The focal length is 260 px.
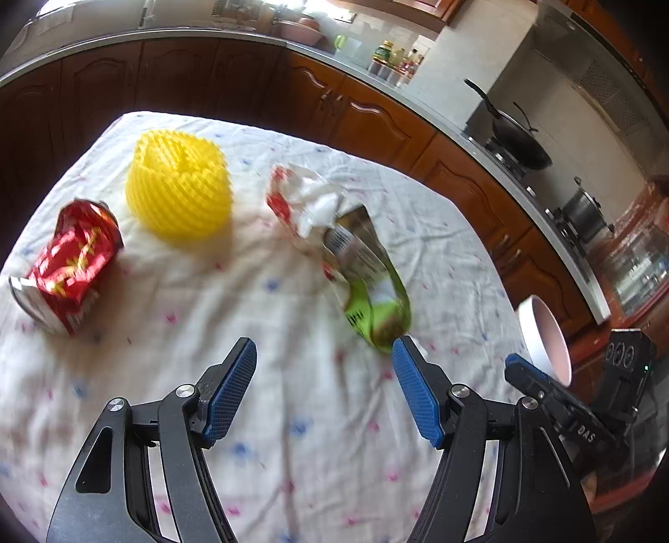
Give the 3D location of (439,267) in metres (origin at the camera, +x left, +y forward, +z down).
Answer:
(-0.159, 0.322, -0.009)

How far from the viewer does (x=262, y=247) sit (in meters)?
0.224

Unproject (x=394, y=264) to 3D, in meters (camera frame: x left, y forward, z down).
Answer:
(-0.082, 0.284, -0.011)

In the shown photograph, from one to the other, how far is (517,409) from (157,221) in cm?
24.1

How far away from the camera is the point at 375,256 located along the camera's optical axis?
189 millimetres

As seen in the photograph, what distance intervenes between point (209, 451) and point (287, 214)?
0.180 metres

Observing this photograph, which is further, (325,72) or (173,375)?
(325,72)

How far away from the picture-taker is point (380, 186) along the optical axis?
38.8 centimetres

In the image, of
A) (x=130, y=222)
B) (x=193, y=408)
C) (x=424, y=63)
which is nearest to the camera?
(x=193, y=408)

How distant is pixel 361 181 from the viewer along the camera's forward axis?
37.0cm

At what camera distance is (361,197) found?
1.128 feet

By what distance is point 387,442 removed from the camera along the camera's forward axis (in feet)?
0.526

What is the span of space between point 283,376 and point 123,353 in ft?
0.368

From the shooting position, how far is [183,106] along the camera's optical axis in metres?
0.881

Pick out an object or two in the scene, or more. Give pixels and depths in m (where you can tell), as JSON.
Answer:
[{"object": "wok", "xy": [519, 142], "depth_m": 0.675}, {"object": "yellow foam net", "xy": [180, 192]}, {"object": "crushed red can", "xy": [67, 262]}, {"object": "flowered tablecloth", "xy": [293, 439], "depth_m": 0.142}, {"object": "green spouted pouch", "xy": [368, 289], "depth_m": 0.195}, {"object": "pot", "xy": [586, 214]}]

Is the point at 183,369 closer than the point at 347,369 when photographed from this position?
Yes

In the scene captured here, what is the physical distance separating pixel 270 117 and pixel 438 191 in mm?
949

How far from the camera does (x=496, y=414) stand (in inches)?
2.49
